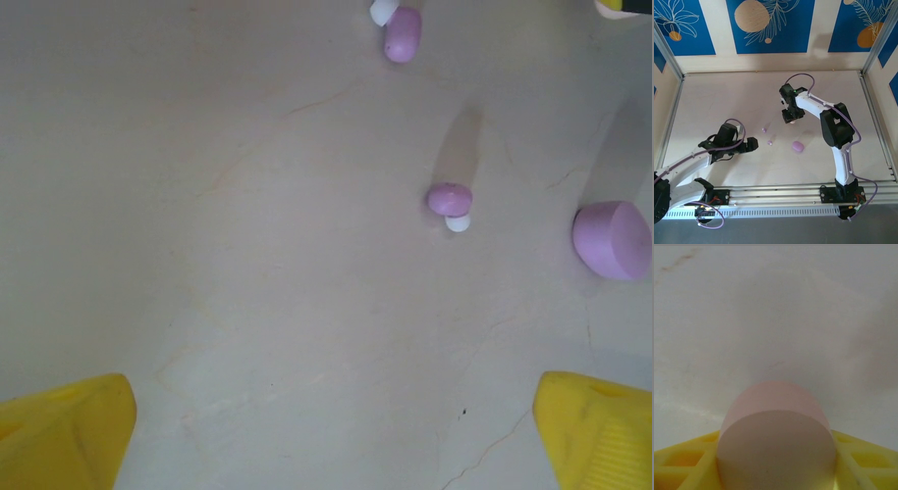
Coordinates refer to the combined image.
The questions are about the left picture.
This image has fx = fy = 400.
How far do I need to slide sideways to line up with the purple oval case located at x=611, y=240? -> right: 6.4in
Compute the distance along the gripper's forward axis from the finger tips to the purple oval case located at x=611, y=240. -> 5.5in
